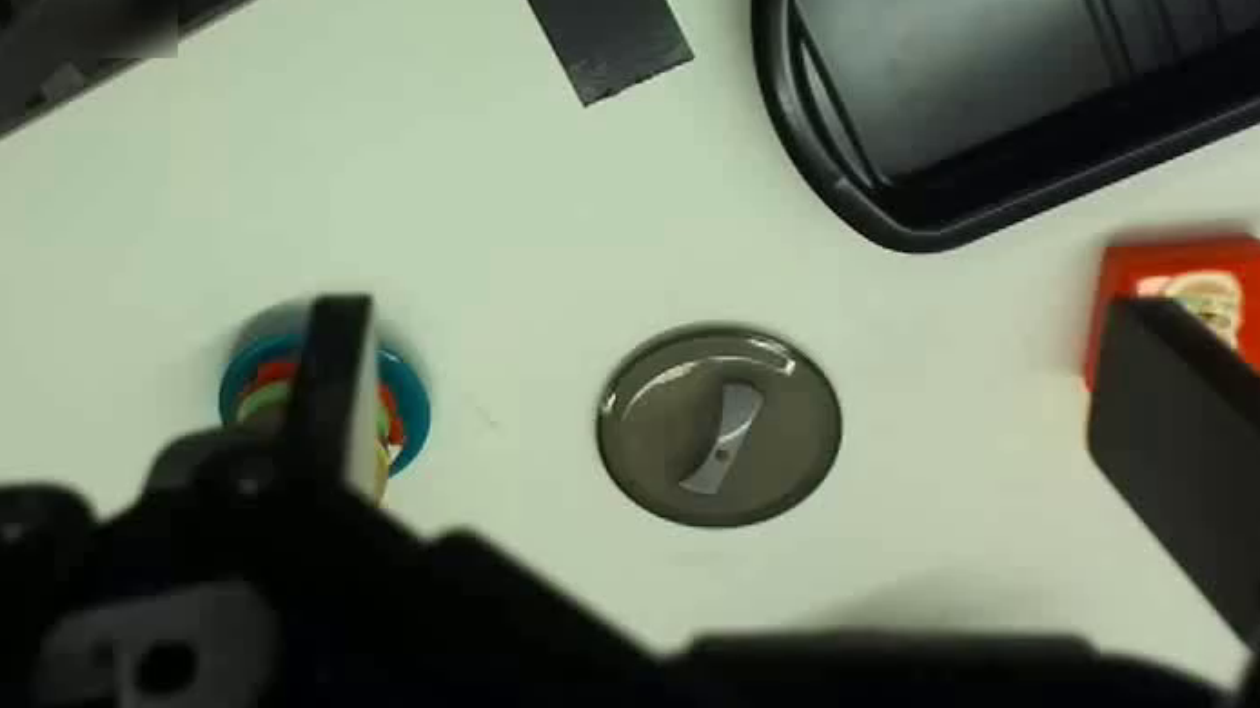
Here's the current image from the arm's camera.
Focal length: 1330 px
* **the lid located at x=716, y=407 physical width:** 112 millimeters
* **camera-to-lid located at x=716, y=407 distance:** 616 millimeters
